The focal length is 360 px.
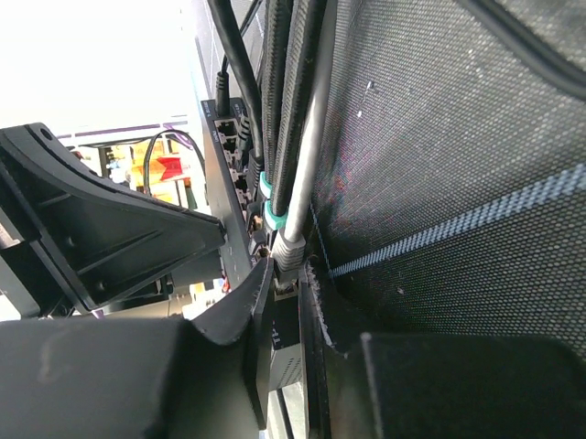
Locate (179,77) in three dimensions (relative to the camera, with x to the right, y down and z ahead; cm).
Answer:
(-18.6, -23.0, 57.9)

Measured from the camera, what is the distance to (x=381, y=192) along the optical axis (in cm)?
9.1

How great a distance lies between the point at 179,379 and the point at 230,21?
119 millimetres

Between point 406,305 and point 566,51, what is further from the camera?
point 406,305

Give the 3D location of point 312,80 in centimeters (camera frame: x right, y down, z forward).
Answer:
(0.5, -3.6, 9.4)

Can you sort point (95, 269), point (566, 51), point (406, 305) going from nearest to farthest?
1. point (566, 51)
2. point (406, 305)
3. point (95, 269)

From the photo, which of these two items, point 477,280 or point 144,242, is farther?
point 144,242

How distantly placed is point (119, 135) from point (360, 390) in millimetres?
695

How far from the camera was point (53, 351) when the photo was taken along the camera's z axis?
0.032 metres

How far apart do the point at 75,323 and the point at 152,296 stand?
0.317m

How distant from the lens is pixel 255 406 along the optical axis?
70 mm

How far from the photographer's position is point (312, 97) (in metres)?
0.097

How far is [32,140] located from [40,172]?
0.024 metres

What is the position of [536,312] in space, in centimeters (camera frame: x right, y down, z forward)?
(3.7, 1.4, 5.4)

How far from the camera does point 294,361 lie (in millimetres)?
157

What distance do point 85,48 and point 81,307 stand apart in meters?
0.425

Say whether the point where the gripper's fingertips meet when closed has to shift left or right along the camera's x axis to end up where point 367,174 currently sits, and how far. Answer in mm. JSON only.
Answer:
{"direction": "right", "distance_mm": 22}

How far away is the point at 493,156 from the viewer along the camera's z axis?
2.23 inches

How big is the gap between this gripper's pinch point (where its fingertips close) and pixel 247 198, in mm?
49

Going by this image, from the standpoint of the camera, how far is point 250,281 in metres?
0.109

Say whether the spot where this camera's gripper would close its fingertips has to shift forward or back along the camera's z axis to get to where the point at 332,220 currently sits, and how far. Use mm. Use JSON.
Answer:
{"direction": "back", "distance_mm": 25}

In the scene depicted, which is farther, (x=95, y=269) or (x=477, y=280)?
(x=95, y=269)

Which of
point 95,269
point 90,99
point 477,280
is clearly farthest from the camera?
point 90,99

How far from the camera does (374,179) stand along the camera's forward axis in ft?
0.305

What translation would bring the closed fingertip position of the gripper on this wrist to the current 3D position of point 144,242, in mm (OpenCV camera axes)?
(-84, -4, 58)

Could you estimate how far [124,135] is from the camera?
63.6cm
